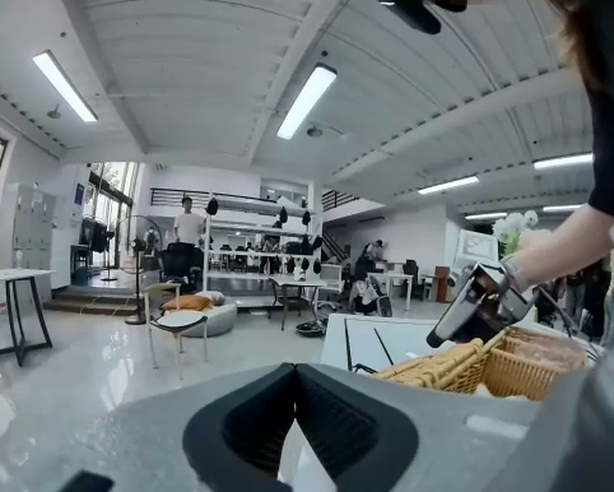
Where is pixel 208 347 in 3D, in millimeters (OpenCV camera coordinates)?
(-1047, 1062, 1712)

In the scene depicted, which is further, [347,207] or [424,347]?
[347,207]

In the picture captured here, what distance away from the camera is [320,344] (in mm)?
2055

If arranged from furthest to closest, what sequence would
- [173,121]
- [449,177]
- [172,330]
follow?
1. [449,177]
2. [173,121]
3. [172,330]

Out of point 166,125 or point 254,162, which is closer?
point 166,125

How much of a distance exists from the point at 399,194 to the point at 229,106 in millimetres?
4399

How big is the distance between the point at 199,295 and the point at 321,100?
3070mm

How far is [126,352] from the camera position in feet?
4.118

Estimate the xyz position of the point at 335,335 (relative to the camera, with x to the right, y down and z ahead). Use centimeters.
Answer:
(6.7, 20.2, 40.5)

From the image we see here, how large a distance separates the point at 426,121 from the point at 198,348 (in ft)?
13.149

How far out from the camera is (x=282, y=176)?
390.2 cm

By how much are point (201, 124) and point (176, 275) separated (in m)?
2.436

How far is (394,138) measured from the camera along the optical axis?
109.91 inches

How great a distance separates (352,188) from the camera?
4.563m

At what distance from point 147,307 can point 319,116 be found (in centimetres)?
299.3

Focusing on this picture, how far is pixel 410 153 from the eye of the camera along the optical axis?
10.156 feet

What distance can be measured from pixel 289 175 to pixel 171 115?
241.1 centimetres

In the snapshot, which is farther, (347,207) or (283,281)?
(347,207)

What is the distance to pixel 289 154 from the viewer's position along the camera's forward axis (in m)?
3.533

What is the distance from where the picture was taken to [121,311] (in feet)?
6.771

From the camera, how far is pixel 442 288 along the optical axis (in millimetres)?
4830

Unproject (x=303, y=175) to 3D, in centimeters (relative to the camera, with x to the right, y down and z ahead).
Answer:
(-5.8, -152.3, 406.9)

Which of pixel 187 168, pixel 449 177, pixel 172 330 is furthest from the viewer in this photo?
pixel 187 168
